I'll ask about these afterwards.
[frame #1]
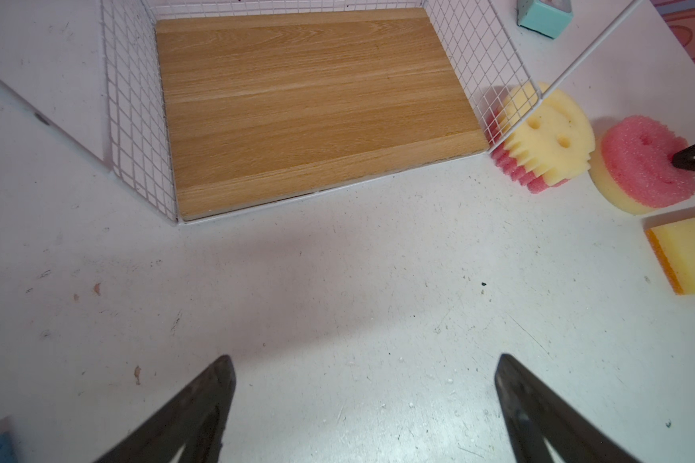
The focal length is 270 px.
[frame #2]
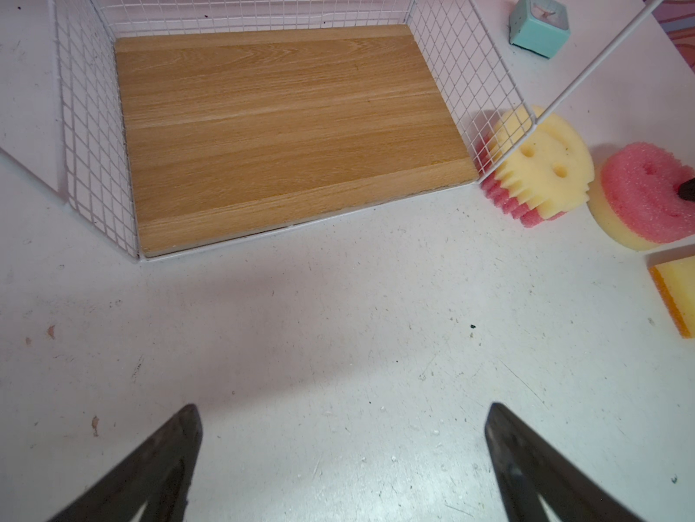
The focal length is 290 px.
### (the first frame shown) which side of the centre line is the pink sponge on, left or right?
Right.

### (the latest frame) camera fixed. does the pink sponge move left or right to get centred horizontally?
Left.

